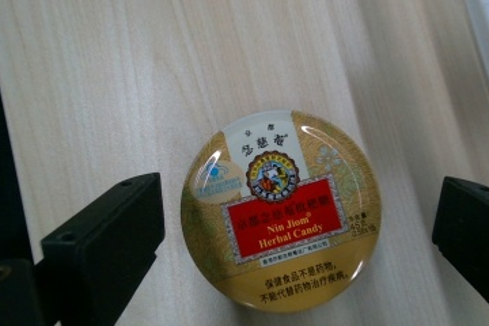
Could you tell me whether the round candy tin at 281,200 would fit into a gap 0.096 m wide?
Yes.
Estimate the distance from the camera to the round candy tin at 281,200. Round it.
About 0.10 m.
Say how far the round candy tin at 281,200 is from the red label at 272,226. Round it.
I'd say 0.01 m.
